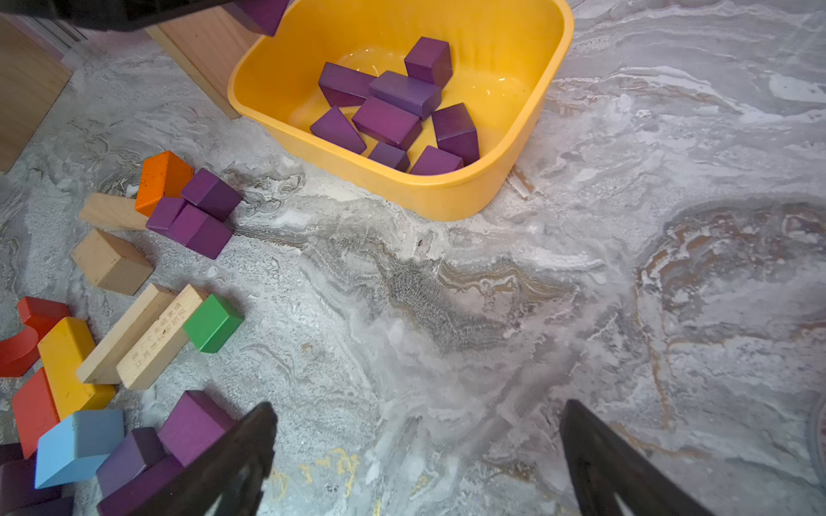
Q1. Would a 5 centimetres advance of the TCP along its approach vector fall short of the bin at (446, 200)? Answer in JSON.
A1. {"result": true}

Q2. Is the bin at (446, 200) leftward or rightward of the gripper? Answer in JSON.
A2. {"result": "right"}

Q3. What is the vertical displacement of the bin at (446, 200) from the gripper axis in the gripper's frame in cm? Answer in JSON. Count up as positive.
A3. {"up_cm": 3.6}

